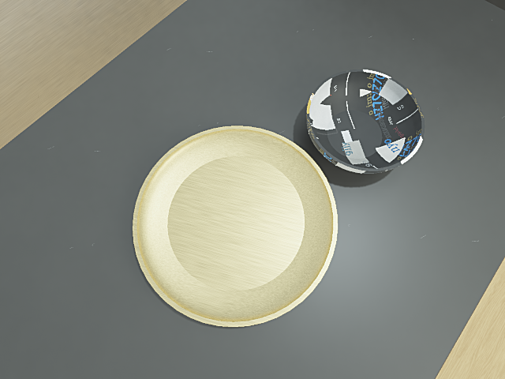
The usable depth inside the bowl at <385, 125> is 4 centimetres.
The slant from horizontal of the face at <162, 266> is 21°.
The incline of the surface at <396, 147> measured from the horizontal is 42°.
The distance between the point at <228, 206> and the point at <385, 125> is 21 centimetres.
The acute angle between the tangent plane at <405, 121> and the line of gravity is 36°.
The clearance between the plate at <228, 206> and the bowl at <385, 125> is 1 centimetre.
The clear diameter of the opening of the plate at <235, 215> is 20 centimetres.
